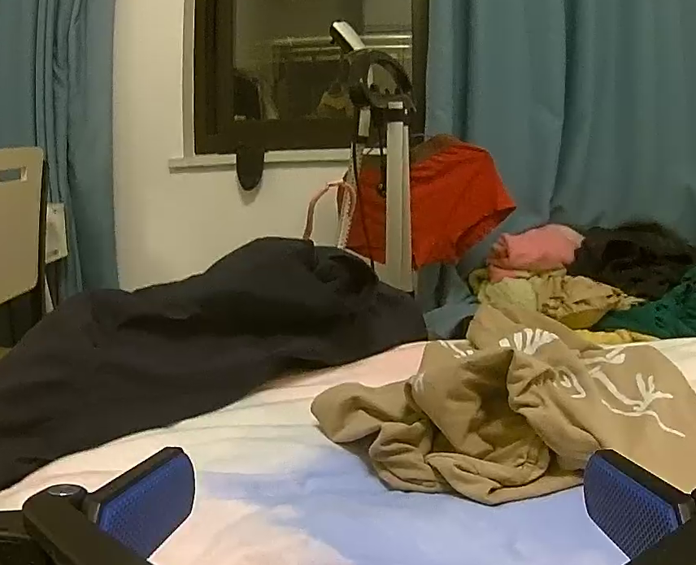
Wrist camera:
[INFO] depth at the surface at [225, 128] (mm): 2125
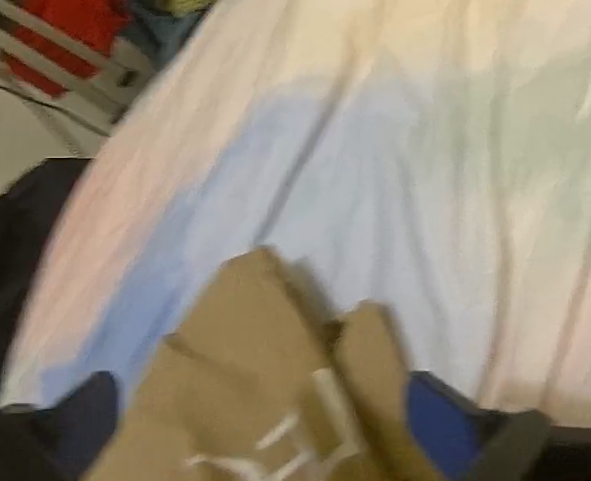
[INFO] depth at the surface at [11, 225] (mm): 680
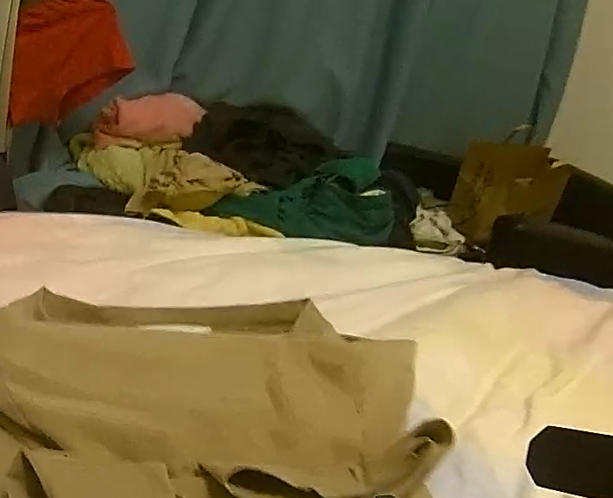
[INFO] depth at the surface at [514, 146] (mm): 1851
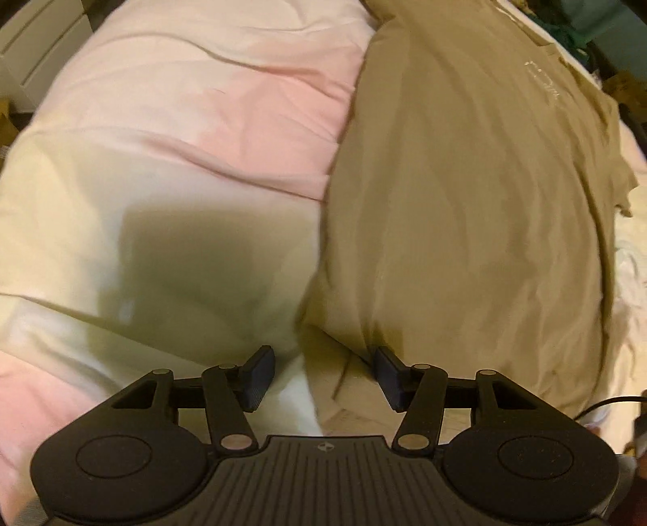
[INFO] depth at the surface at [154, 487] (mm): 42
